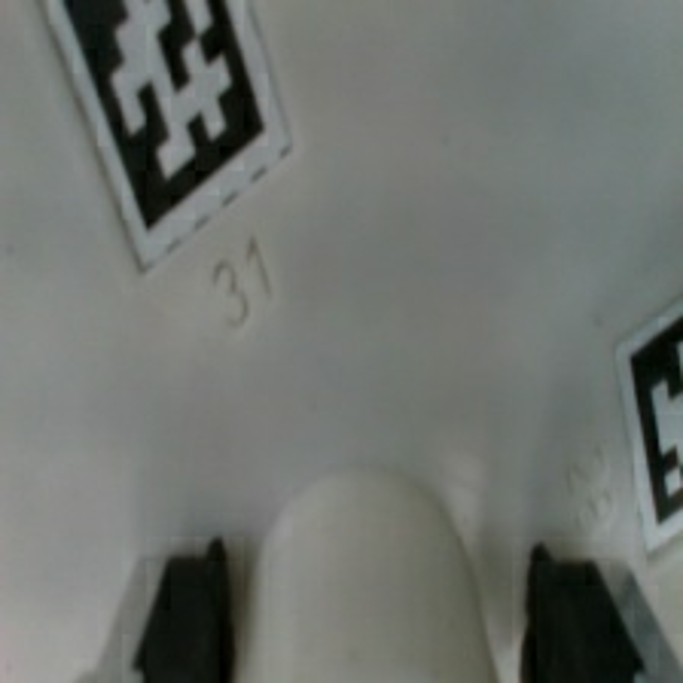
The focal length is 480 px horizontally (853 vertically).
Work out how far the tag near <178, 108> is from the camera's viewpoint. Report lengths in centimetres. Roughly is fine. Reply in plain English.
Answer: Maybe 7 cm.
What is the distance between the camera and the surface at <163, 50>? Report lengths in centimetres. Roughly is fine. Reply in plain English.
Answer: It's 7 cm away.
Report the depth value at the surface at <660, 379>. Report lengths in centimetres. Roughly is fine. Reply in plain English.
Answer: The depth is 8 cm.
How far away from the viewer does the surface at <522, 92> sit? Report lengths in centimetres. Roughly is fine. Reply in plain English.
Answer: That's 7 cm.
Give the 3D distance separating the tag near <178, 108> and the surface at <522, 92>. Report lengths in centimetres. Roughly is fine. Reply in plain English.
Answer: Somewhere around 5 cm.
